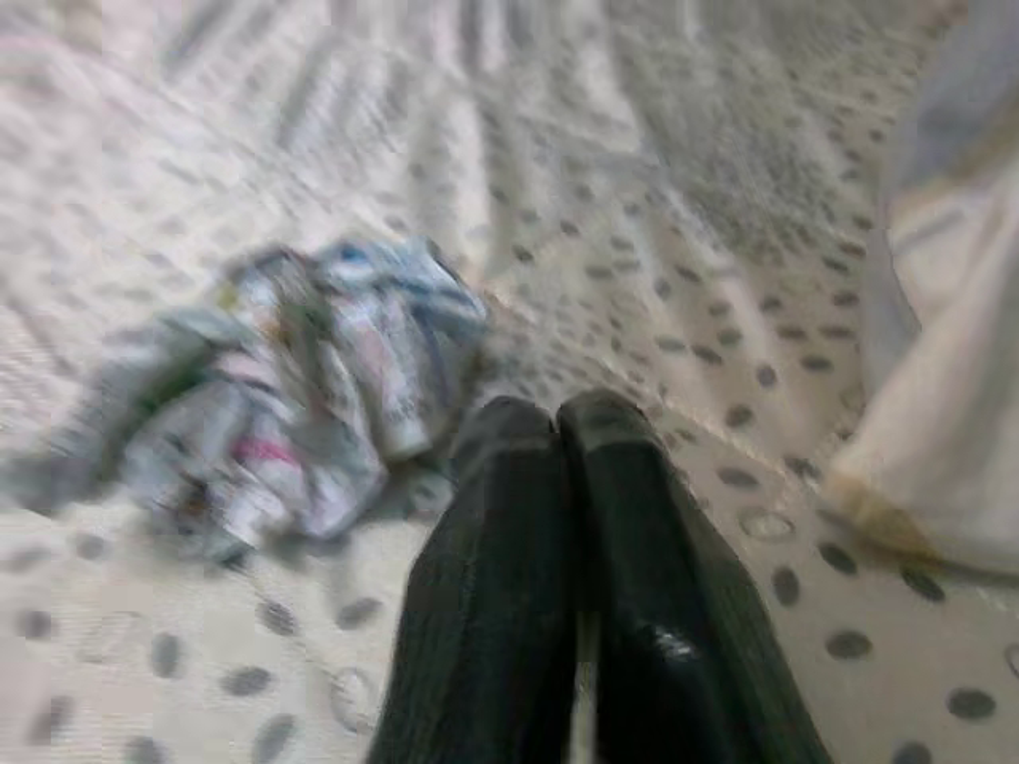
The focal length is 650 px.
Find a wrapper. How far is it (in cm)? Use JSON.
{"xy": [277, 398], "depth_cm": 14.3}
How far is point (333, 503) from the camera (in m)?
0.141
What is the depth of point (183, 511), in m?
0.139
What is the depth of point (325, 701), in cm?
12.0
